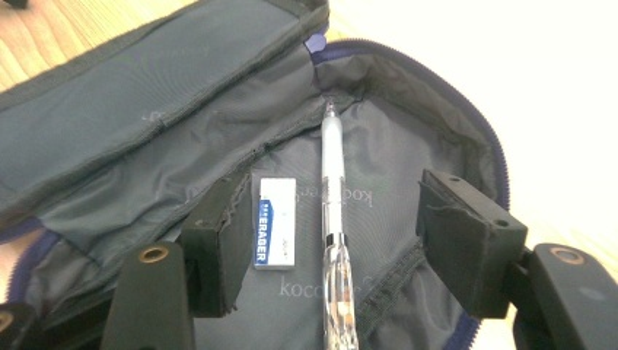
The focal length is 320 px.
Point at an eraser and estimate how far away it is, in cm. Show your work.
Location: (274, 222)
Edge pixels: (274, 269), (276, 179)
Size in pixels = √((276 - 274)² + (269 - 179)²) = 90 px
True size ≈ 4.3 cm
Depth = focal length × true size / size in pixels = 320 × 4.3 / 90 = 15.3 cm
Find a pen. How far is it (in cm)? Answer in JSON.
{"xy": [334, 212], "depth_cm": 14.7}
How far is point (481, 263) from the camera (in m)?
0.073
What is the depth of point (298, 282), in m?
0.143
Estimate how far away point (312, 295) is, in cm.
13.9
